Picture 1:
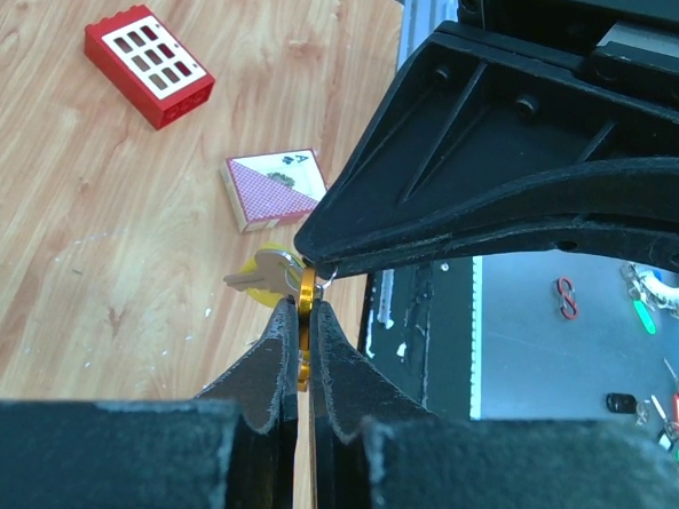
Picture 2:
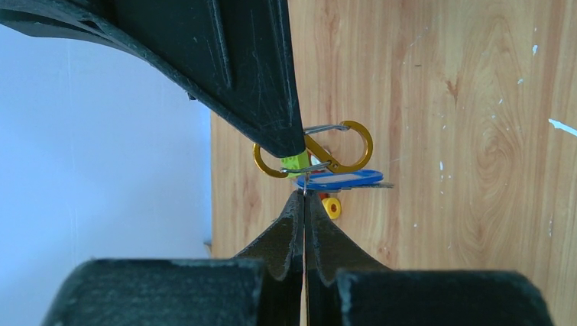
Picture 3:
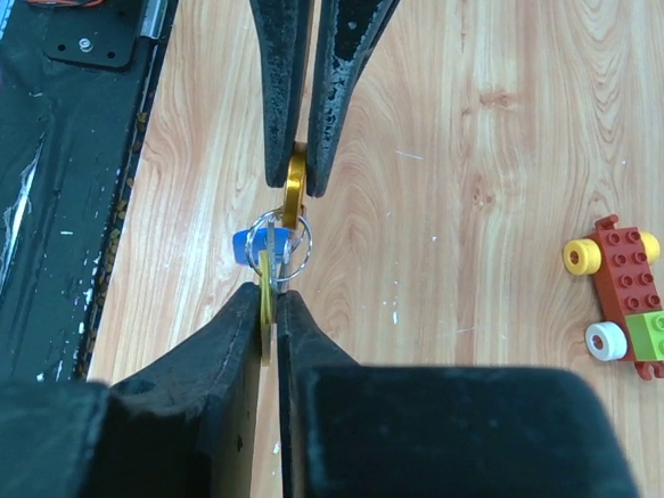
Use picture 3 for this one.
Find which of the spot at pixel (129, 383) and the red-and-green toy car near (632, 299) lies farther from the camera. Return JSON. {"result": "red-and-green toy car near (632, 299)"}
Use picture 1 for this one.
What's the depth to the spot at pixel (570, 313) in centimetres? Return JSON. {"result_cm": 58.6}
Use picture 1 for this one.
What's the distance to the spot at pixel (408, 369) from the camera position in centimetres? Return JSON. {"result_cm": 46.5}
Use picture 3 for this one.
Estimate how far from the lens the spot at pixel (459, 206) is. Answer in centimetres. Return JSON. {"result_cm": 40.0}
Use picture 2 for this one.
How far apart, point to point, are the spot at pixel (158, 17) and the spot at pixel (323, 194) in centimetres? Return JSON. {"result_cm": 34.7}
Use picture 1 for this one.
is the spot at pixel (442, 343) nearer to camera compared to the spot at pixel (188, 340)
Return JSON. {"result": false}
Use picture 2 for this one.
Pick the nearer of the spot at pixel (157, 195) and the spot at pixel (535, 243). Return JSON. {"result": "spot at pixel (535, 243)"}
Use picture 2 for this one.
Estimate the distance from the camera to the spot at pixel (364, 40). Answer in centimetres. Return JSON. {"result_cm": 38.1}
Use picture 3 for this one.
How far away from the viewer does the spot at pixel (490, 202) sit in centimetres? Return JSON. {"result_cm": 40.4}
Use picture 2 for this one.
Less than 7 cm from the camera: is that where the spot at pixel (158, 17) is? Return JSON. {"result": false}
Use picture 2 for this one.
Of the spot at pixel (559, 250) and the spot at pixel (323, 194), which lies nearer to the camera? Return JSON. {"result": "spot at pixel (559, 250)"}
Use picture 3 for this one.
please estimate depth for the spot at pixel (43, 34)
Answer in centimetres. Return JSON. {"result_cm": 37.5}
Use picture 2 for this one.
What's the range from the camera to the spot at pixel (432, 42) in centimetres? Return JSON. {"result_cm": 31.8}
